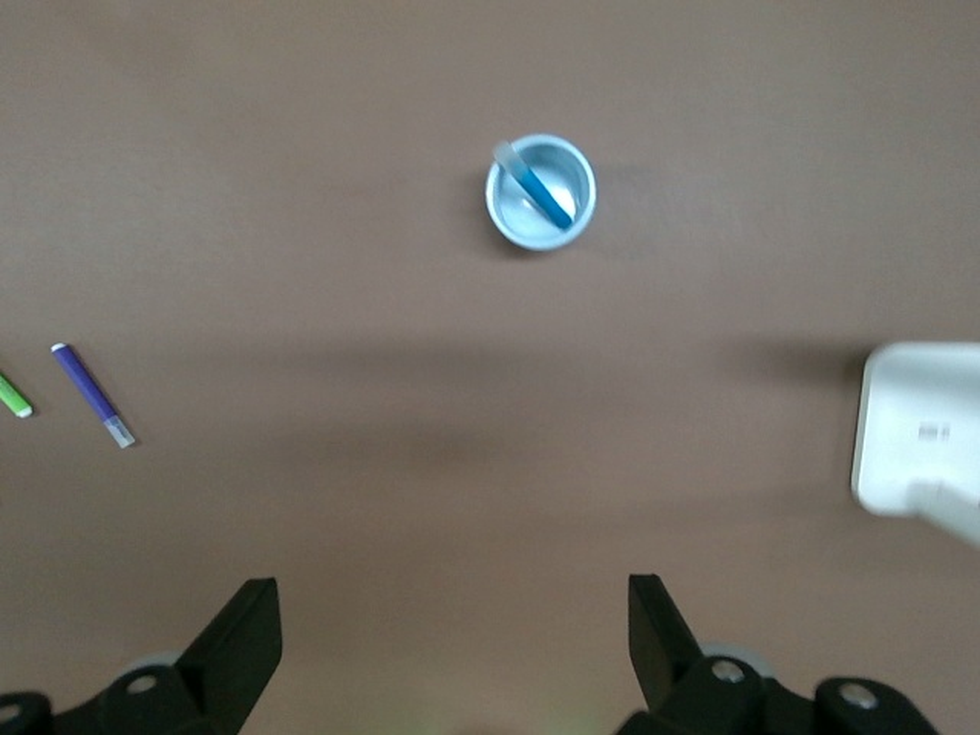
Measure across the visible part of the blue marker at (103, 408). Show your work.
Actual span ≈ 12.9 cm
Endpoints: (57, 344), (128, 444)
Span in the image = √((128 − 57)² + (444 − 344)²) = 123 px
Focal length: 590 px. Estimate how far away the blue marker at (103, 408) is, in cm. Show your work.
Depth = focal length × actual span ÷ span in the image = 590 × 12.9 ÷ 123 = 61.9 cm
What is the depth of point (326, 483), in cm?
64.7
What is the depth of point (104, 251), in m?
0.620
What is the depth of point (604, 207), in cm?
57.6
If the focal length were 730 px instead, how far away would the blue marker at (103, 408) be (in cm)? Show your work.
Depth = focal length × actual span ÷ span in the image = 730 × 12.9 ÷ 123 = 76.6 cm
